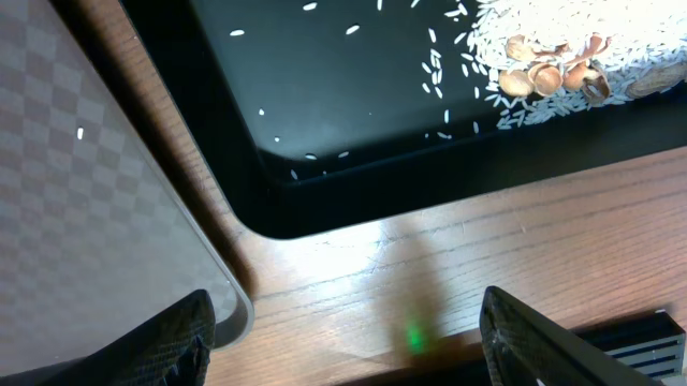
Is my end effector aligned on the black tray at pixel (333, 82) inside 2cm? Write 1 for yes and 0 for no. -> 0
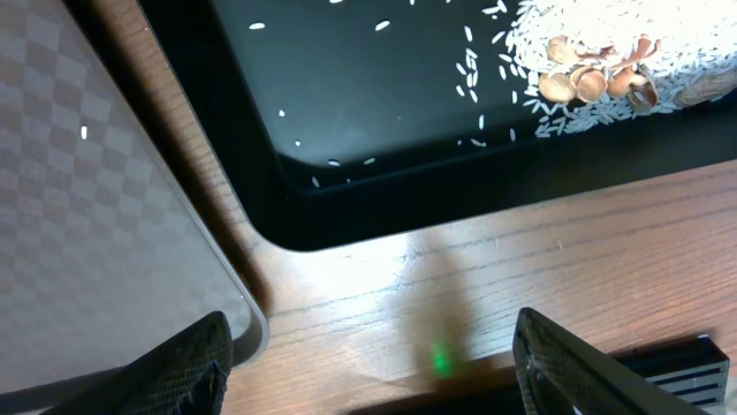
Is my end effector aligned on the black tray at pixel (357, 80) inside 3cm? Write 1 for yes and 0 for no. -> 0
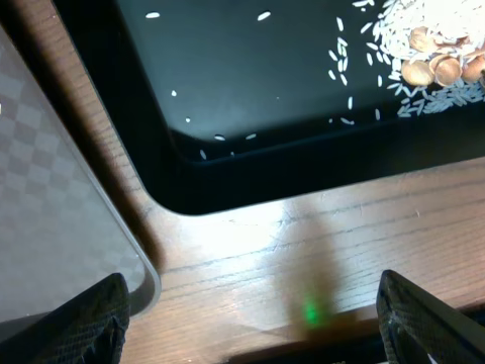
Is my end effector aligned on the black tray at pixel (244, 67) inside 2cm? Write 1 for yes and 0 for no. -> 0
